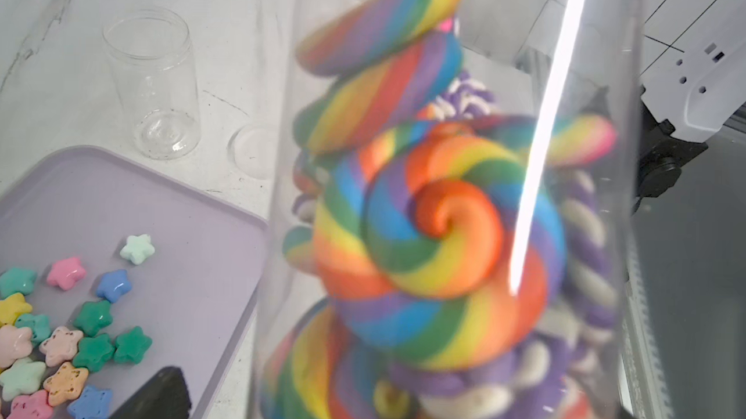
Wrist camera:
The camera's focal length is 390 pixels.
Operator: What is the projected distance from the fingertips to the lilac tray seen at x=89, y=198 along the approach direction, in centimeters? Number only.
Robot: 22
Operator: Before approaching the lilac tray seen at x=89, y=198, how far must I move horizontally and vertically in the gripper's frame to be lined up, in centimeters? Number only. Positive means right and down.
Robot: [-23, 9]
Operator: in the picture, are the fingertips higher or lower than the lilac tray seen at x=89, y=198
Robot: lower
